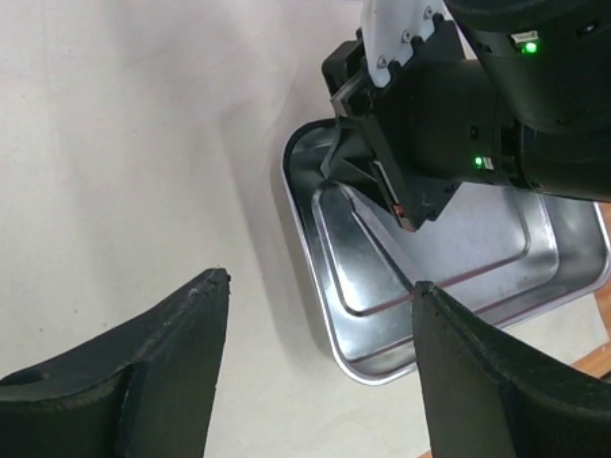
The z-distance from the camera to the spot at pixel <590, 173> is 188 millimeters.
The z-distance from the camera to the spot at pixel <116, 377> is 76 millimeters.
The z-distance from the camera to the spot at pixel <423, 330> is 129 millimeters.
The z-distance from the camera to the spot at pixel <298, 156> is 347 millimeters.
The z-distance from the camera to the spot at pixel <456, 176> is 237 millimeters.
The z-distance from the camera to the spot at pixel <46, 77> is 299 millimeters.
